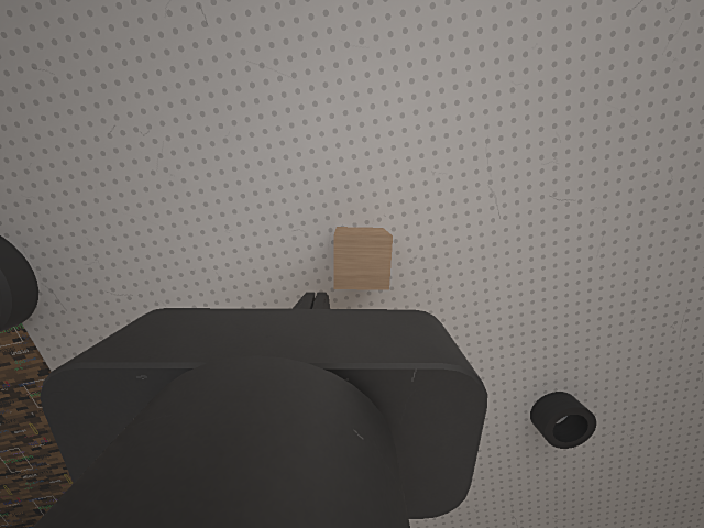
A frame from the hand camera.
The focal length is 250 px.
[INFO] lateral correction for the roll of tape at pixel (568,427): right
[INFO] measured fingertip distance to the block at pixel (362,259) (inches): 1.6
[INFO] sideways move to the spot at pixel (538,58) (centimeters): right 15.0
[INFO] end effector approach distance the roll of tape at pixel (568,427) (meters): 0.037
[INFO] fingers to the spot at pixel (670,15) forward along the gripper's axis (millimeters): 53
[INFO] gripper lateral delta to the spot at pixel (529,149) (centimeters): right 15.4
